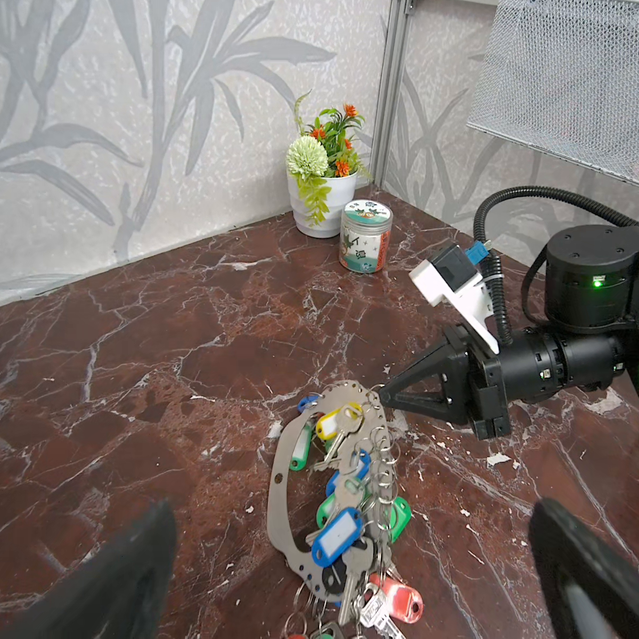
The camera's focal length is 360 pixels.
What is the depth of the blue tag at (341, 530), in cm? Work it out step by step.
Actual size: about 4.6 cm
Opposite edges: (313, 559), (359, 514)
Size in pixels = sqrt((359 - 313)^2 + (559 - 514)^2) = 64 px
Depth = focal length * actual size / size in pixels = 360 * 4.6 / 64 = 25.9 cm
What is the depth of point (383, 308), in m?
0.56
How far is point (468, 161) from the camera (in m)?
0.77
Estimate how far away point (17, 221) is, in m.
0.47
